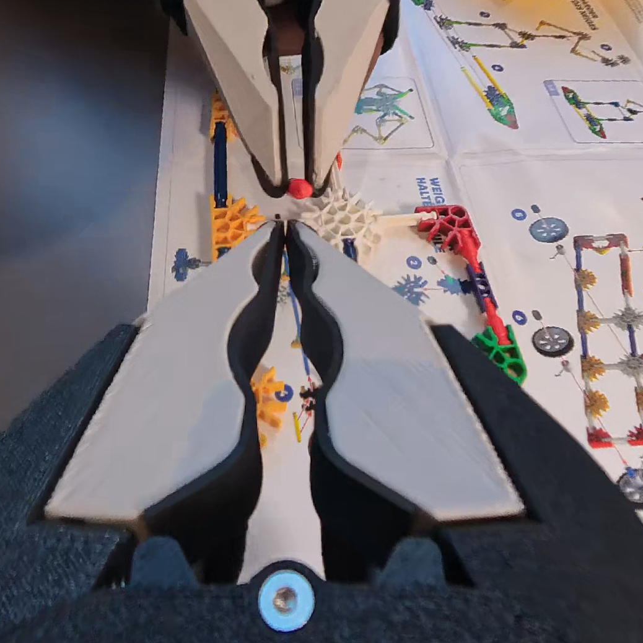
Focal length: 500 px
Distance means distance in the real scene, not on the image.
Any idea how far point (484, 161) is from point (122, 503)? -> 0.242 m
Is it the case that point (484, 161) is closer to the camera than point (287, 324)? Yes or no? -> no
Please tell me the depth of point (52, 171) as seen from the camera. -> 0.218 m
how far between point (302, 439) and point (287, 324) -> 0.045 m
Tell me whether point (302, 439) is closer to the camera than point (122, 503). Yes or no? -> no
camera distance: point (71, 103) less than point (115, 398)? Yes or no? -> no
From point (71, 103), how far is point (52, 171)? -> 0.046 m
